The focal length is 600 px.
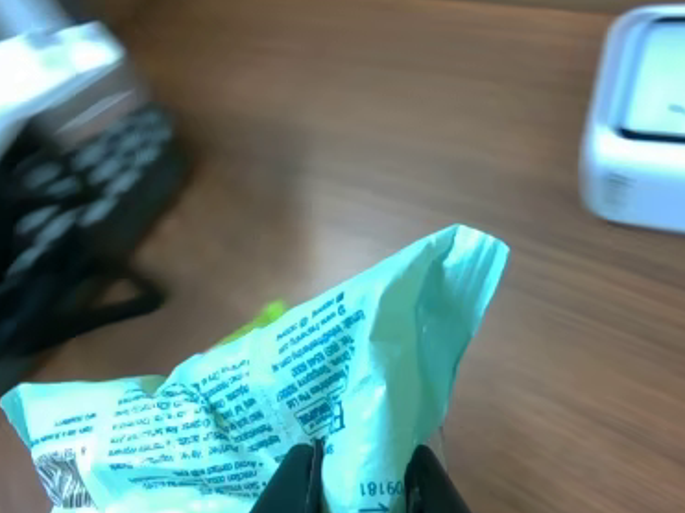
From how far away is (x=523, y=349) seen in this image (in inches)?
15.30

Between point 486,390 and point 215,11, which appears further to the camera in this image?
point 215,11

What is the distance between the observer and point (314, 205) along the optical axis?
53.4 cm

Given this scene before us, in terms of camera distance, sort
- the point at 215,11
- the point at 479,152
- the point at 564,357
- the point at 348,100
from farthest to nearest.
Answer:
the point at 215,11, the point at 348,100, the point at 479,152, the point at 564,357

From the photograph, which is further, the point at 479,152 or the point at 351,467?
the point at 479,152

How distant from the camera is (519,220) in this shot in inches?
17.36

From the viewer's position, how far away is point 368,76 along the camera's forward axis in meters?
0.599

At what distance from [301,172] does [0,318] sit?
1.115ft

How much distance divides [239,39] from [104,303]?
1.715ft

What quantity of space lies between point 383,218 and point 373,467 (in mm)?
419

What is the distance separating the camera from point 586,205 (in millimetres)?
424

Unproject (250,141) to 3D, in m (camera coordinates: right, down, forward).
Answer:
(-0.094, -0.119, 0.621)

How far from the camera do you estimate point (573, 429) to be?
1.151 feet

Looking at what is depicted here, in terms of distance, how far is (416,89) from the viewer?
1.839 feet

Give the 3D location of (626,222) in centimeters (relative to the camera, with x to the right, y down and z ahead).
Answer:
(19.3, -2.3, 39.8)

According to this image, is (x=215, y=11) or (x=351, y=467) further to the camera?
(x=215, y=11)

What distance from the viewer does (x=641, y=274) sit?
1.253ft

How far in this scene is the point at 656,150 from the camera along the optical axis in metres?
0.353

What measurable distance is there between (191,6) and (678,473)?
79.3 cm

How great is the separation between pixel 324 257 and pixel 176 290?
14.8 cm

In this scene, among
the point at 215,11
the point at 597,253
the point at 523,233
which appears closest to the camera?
the point at 597,253

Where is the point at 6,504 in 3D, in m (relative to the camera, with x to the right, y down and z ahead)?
(-0.277, 0.205, 0.502)

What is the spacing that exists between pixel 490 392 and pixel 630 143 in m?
0.179
